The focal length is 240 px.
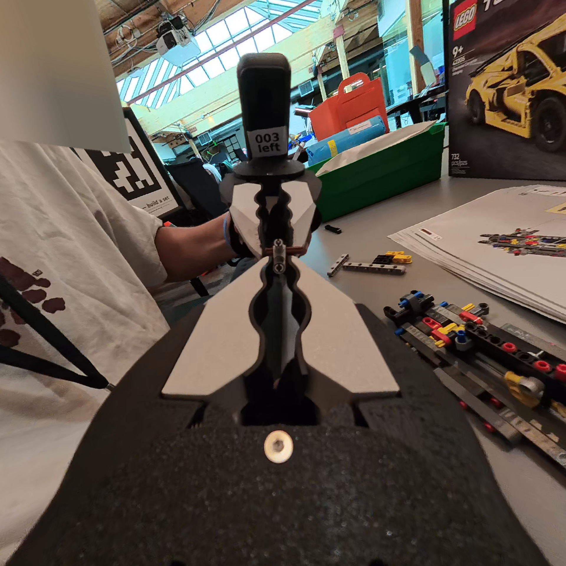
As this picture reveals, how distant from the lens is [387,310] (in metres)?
0.240

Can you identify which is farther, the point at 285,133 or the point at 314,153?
the point at 314,153

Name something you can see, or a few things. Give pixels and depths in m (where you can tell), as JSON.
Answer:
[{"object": "green bin", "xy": [383, 178], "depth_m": 0.498}, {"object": "small light-grey connector", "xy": [278, 258], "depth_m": 0.137}, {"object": "brown axle", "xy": [295, 250]}]

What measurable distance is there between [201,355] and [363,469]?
2.02 inches

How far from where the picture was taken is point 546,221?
268 millimetres

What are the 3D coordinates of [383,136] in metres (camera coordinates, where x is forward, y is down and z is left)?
(0.473, -0.291, -0.200)

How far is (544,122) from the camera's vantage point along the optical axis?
1.049 feet

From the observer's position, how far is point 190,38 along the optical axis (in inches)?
141.85

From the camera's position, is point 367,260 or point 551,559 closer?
point 551,559

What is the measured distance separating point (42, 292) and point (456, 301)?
1.245 ft

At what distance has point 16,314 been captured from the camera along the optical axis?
182mm

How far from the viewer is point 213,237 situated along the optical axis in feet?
1.234

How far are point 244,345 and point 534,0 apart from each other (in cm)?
52.0

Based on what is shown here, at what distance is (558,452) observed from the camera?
120 millimetres

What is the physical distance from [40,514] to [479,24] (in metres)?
0.703

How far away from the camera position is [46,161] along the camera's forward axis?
0.258 metres

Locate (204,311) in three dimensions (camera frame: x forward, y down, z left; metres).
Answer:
(0.092, 0.011, 0.030)

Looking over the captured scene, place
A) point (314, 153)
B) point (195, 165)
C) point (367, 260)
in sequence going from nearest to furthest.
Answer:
point (367, 260), point (314, 153), point (195, 165)
